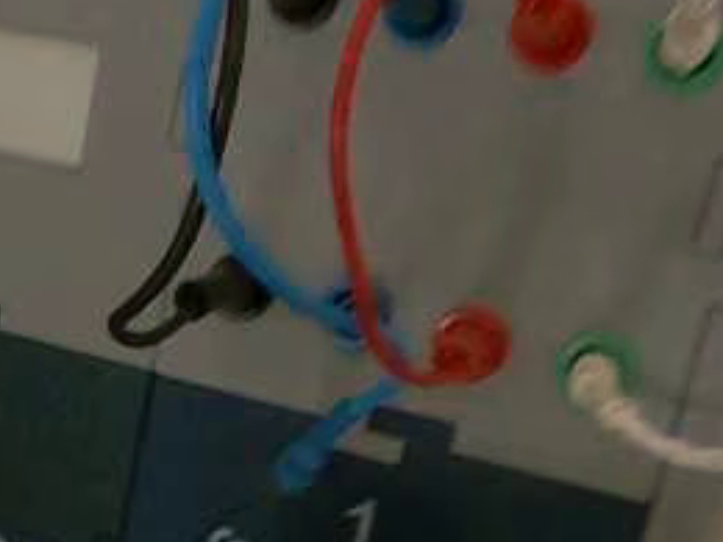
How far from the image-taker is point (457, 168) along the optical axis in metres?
0.229

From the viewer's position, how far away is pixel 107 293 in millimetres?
243

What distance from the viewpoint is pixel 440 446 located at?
0.231 metres

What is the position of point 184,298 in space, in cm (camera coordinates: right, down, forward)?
(-3.4, 0.5, 22.5)

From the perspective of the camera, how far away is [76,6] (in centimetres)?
24.3

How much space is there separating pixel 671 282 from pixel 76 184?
0.384 feet

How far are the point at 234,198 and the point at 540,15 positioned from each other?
68 millimetres

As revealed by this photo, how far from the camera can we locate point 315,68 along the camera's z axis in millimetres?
233

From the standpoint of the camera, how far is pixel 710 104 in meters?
0.220

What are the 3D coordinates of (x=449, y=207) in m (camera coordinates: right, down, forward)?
(0.015, -0.011, 0.229)

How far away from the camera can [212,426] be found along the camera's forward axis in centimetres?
24.0

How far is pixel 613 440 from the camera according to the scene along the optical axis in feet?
0.736

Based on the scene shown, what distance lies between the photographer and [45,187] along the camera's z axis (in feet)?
0.806

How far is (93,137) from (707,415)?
0.130 m

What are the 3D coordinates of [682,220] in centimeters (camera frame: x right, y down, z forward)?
(5.5, -0.8, 22.1)

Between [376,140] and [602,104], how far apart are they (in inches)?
1.58
